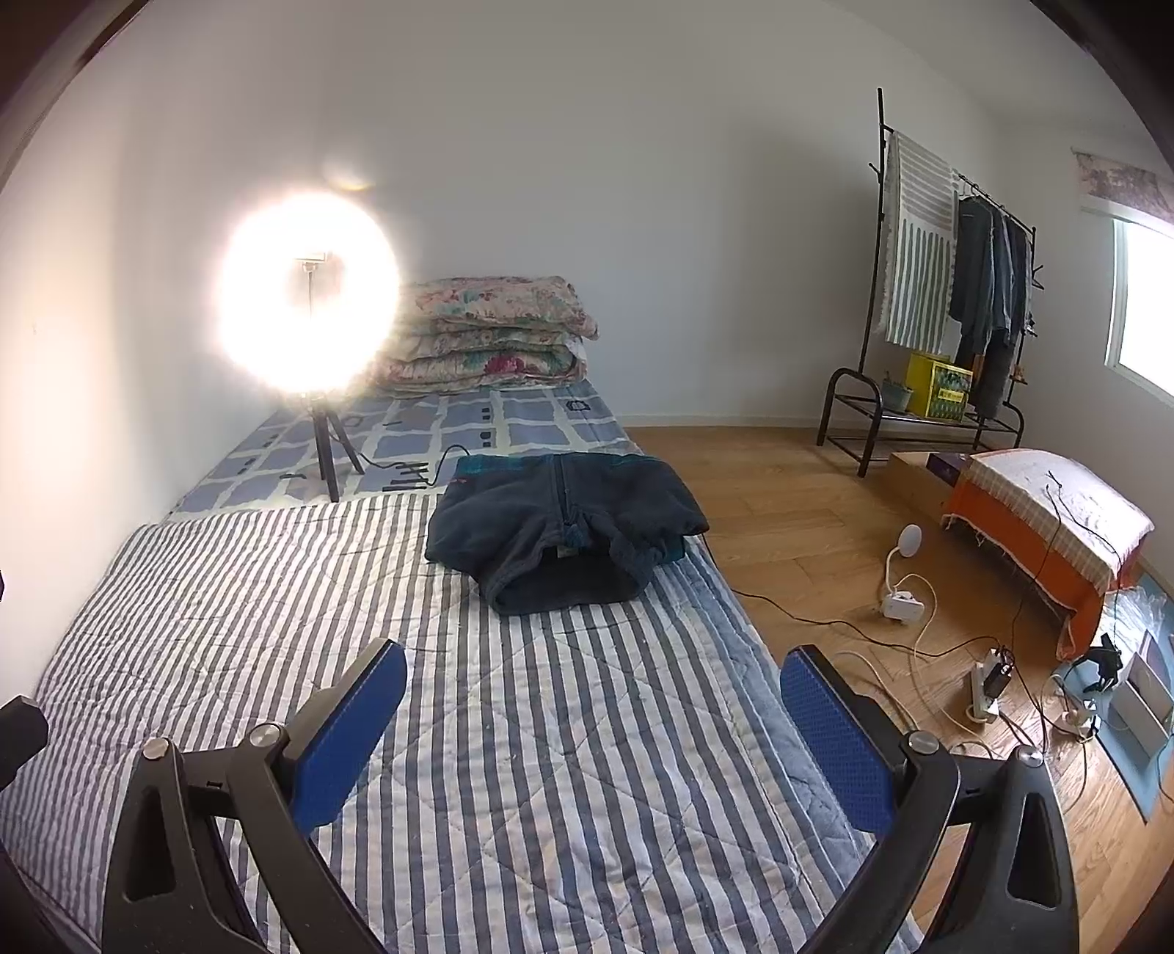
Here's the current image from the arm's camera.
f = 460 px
Considering only the vertical axis of the image, is the dark navy garment at [552, 531] down or up from the grey-and-white striped cover at [593, 776]?
(1) down
(2) up
(2) up

does moving the dark navy garment at [552, 531] to the grey-and-white striped cover at [593, 776] mean bringing it closer to the camera or farther from the camera?
(1) farther
(2) closer
(2) closer

